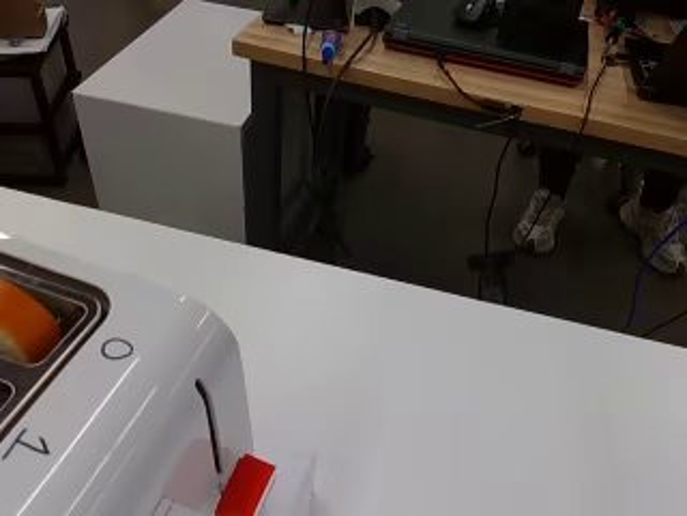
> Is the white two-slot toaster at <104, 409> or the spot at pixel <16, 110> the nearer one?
The white two-slot toaster at <104, 409>.
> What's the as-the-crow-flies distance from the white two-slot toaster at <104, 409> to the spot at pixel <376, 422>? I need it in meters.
About 0.31 m.
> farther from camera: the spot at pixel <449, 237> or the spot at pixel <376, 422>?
The spot at pixel <449, 237>.
